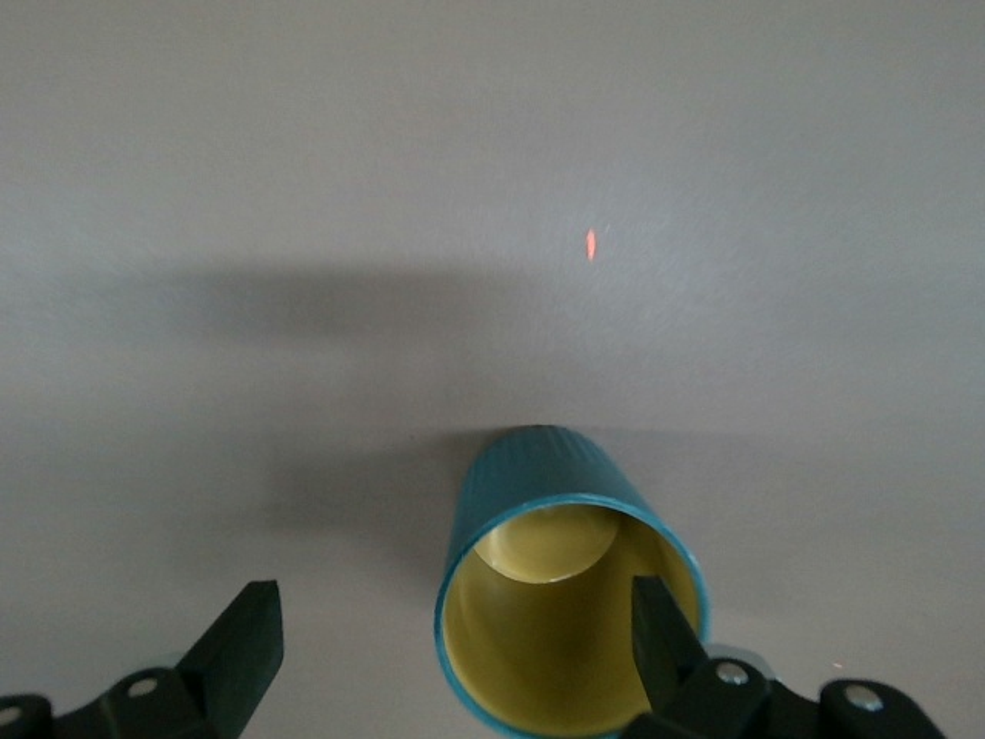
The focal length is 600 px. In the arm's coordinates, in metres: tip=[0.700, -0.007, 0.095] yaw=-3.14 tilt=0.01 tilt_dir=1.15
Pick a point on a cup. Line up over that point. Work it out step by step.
Cup: at (531, 499)
Where the gripper would land: (459, 572)
Offset right in the picture ≈ 0.022 m
Offset up in the picture ≈ 0.020 m
Picture right, in the arm's axes = (cos(yaw), sin(yaw)) = (cos(-3.14), sin(-3.14)) = (-1.000, -0.002)
Picture up, in the arm's axes = (-sin(yaw), cos(yaw)) = (0.002, -1.000)
Move = offset right × picture right + offset up × picture up = 0.022 × (-1.000, -0.002) + 0.020 × (0.002, -1.000) = (-0.022, -0.020) m
Goal = tip + move = (0.700, -0.007) + (-0.022, -0.020) = (0.678, -0.027) m
Distance to move = √((-0.022)² + (-0.020)²) = 0.030 m
Lined up before moving (within 0.02 m)? 0.030 ≥ 0.02, so no
